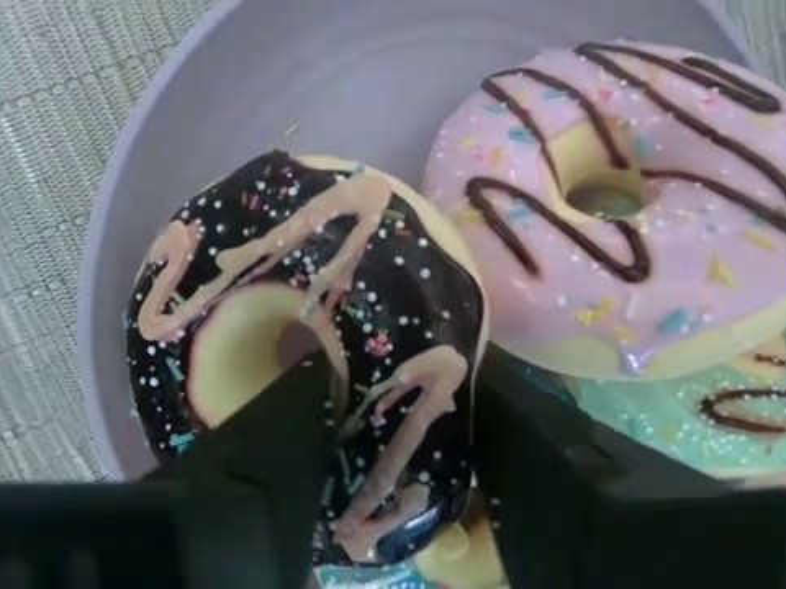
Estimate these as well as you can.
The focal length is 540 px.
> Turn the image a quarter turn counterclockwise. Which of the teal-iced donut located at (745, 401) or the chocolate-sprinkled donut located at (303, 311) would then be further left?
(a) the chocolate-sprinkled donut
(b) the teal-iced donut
(a)
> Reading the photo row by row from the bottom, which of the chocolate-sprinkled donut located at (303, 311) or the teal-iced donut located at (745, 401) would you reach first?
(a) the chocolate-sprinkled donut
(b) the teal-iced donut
(b)
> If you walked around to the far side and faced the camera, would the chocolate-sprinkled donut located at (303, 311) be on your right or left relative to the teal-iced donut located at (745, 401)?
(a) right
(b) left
(a)
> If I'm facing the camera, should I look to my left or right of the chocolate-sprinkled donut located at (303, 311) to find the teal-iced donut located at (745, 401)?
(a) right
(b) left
(b)
